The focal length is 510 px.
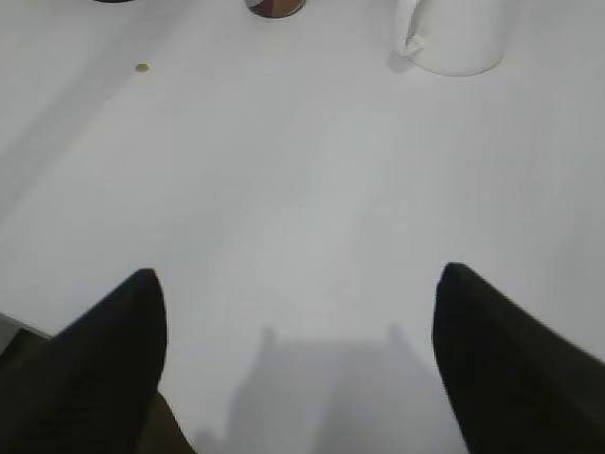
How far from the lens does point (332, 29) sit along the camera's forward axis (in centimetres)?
44.1

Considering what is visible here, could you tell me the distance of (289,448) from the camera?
0.864ft

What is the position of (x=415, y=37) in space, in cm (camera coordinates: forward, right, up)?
(38.6, 8.6, 14.5)

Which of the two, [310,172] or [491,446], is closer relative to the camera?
[491,446]

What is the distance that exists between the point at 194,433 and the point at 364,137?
22.2 cm

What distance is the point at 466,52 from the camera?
1.264 feet

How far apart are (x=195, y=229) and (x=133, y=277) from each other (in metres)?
0.222

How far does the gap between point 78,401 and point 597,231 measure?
0.328 metres

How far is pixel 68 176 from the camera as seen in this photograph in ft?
1.186

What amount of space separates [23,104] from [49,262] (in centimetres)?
15.3

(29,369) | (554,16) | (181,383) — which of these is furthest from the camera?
(554,16)

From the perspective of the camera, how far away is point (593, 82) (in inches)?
15.50

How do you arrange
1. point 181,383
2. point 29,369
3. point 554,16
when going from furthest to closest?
point 554,16, point 181,383, point 29,369

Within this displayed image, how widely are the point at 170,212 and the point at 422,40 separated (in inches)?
8.97

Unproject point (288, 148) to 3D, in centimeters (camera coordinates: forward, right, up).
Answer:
(36.9, -1.0, 5.7)

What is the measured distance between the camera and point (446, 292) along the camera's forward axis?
0.112 meters

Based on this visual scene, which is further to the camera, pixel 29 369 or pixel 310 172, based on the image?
pixel 310 172

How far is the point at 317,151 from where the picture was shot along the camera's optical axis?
1.200 feet

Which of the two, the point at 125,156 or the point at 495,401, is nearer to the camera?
the point at 495,401

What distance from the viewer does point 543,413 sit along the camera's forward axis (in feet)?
0.239

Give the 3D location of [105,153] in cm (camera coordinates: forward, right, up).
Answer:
(37.1, -14.2, 5.3)

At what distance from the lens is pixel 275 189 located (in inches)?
13.76

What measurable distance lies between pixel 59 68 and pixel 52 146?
0.088m
